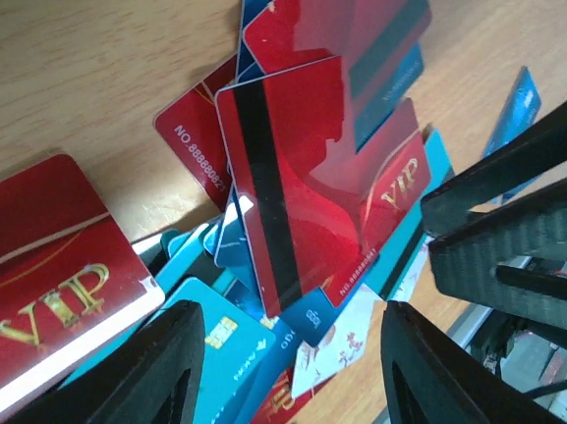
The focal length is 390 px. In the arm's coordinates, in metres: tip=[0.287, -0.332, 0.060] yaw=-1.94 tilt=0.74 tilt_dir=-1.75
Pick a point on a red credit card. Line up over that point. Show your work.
Red credit card: pixel (64, 284)
Where the gripper would land: (214, 263)
Error right in the picture ≈ -0.040 m
Error up in the picture ≈ 0.006 m (measured parallel to the ground, though from here the point appears below the landing spot)
Picture right, in the arm's axes = (cos(yaw), sin(yaw)) = (cos(-1.94), sin(-1.94)) = (-0.361, -0.933)
Picture up, in the arm's axes = (-sin(yaw), cos(yaw)) = (0.933, -0.361)
Move = error right * picture right + error up * picture up = -0.040 * (-0.361, -0.933) + 0.006 * (0.933, -0.361) = (0.020, 0.035) m
Goal = tip + move = (0.287, -0.332) + (0.020, 0.035) = (0.307, -0.297) m
Length of the move = sqrt(0.020^2 + 0.035^2) = 0.040 m
Already lined up (within 0.02 m)? 0.040 >= 0.02, so no
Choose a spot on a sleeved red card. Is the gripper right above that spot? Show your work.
Sleeved red card: pixel (322, 217)
Where the gripper would land: (214, 263)
Error right in the picture ≈ 0.046 m
Error up in the picture ≈ 0.004 m
Picture right, in the arm's axes = (cos(yaw), sin(yaw)) = (cos(-1.94), sin(-1.94)) = (-0.361, -0.933)
Picture up, in the arm's axes = (-sin(yaw), cos(yaw)) = (0.933, -0.361)
Move = error right * picture right + error up * picture up = 0.046 * (-0.361, -0.933) + 0.004 * (0.933, -0.361) = (-0.013, -0.044) m
Goal = tip + move = (0.287, -0.332) + (-0.013, -0.044) = (0.274, -0.376) m
Length of the move = sqrt((-0.013)^2 + (-0.044)^2) = 0.046 m
Lined up (within 0.02 m)? 0.046 >= 0.02, so no
